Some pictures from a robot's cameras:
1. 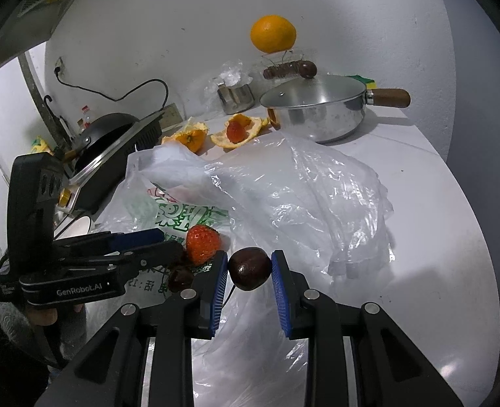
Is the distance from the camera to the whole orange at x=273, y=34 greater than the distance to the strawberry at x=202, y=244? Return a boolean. True
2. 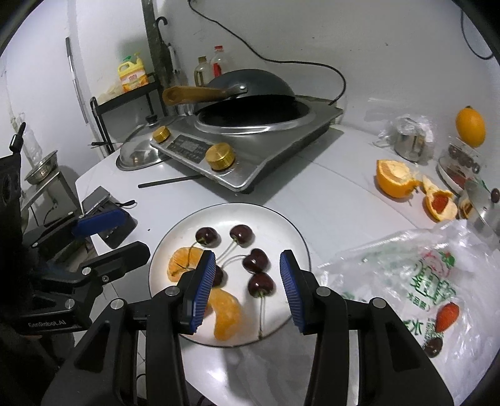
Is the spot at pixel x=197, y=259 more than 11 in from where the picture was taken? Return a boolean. False
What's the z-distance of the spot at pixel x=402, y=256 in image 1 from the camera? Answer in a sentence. The camera depth at the spot at pixel x=402, y=256 in image 1 is 4.9 in.
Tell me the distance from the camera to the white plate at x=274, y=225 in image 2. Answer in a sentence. The white plate at x=274, y=225 in image 2 is at a depth of 9.5 in.
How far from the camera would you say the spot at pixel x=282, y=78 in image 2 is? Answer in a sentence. Looking through the camera, the spot at pixel x=282, y=78 in image 2 is about 21.8 in away.
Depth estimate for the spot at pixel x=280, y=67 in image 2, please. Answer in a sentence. From the lens, the spot at pixel x=280, y=67 in image 2 is about 20.8 in away.
